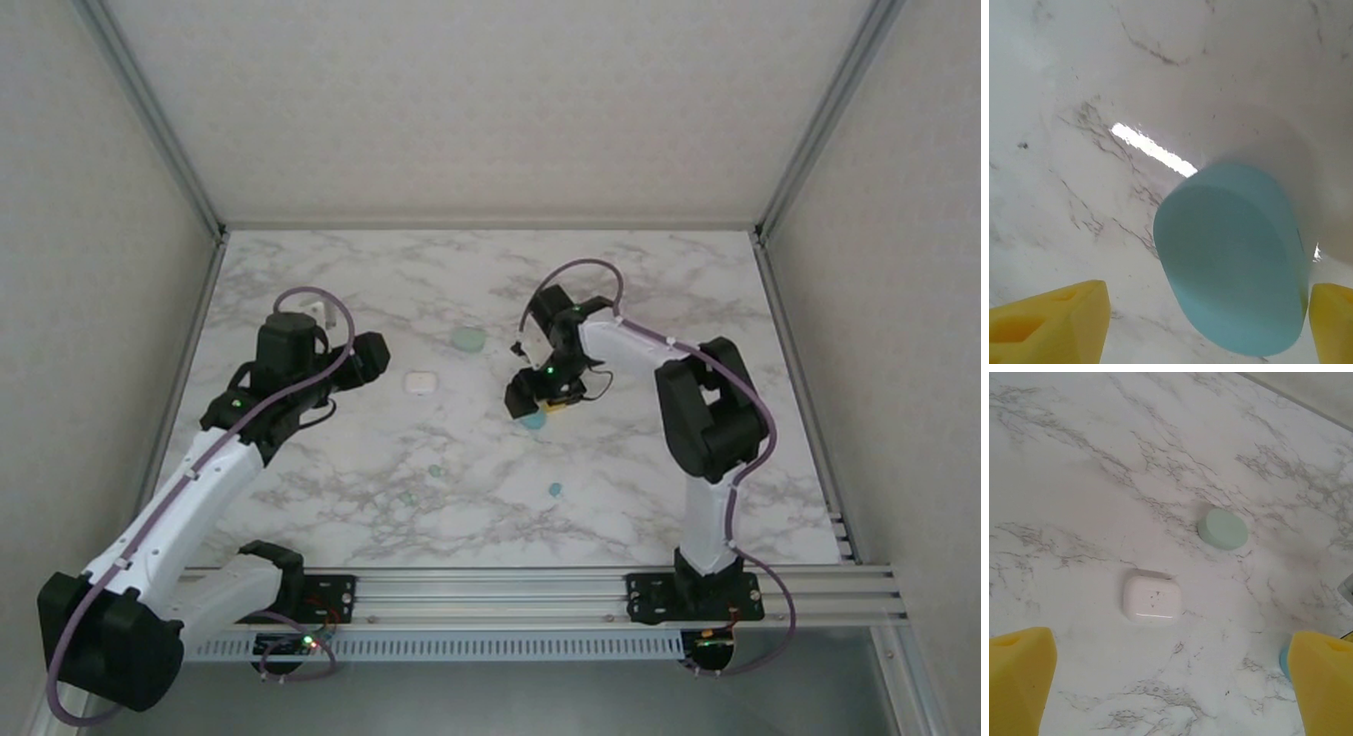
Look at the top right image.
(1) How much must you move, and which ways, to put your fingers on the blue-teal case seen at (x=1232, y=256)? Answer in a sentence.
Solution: The arm brings its fingertips to the blue-teal case seen at (x=1232, y=256) by translating the gripper 0.6 cm right, 1.9 cm up and 0.6 cm back.
